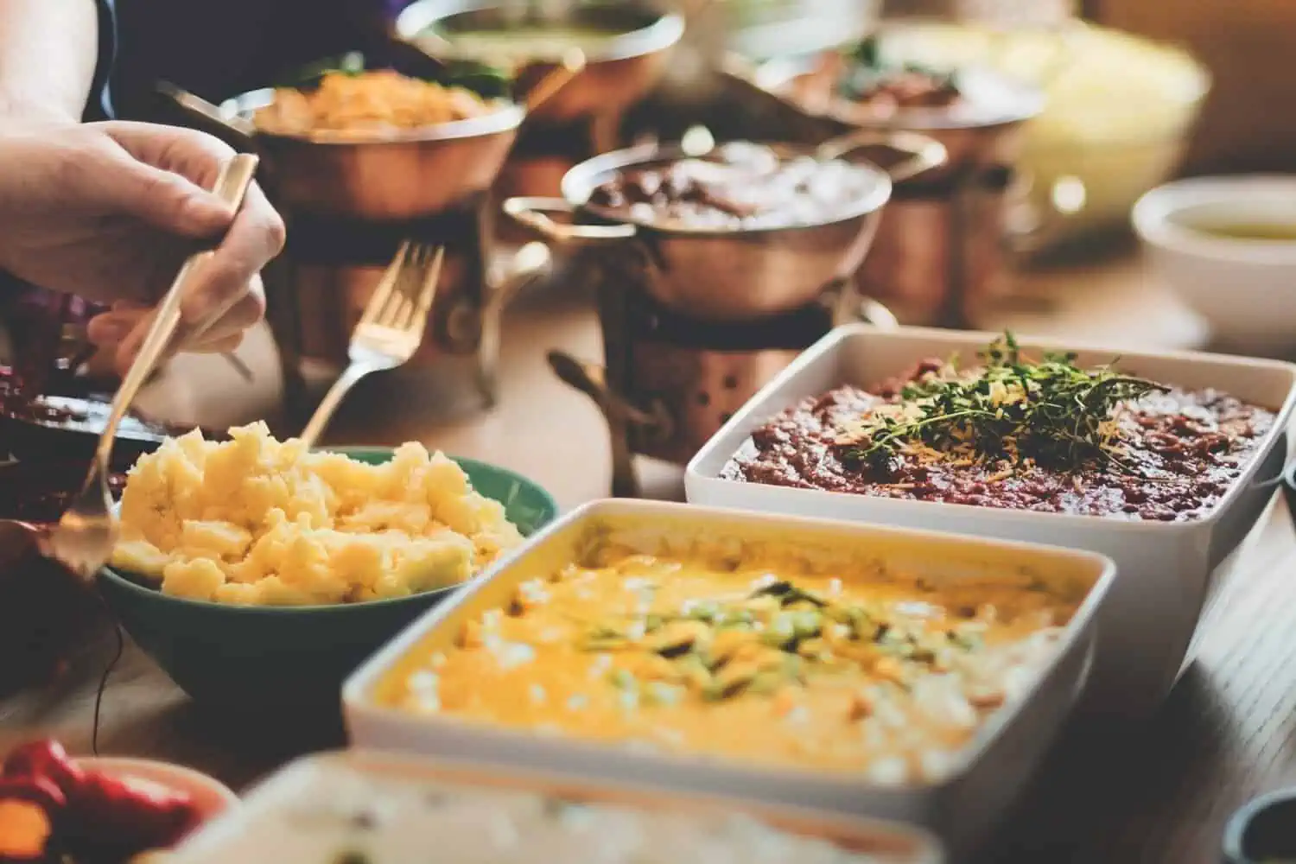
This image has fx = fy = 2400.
Operator: What's the camera depth reading for the mashed potato in centimetres?
Robot: 96.1 centimetres
Operator: What's the camera depth reading for the metal bowl of food at (733,217) in centimetres?
Robot: 125.6 centimetres
Operator: What's the camera depth reading for the green ceramic bowl at (289,633) in centimetres?
Robot: 91.7 centimetres
Operator: What's the camera depth reading for the silver fork at (96,500) in centimetres?
Robot: 94.3 centimetres
Operator: What's the camera depth reading for the fresh herb garnish at (1003,414) in centimetres?
Robot: 103.0 centimetres
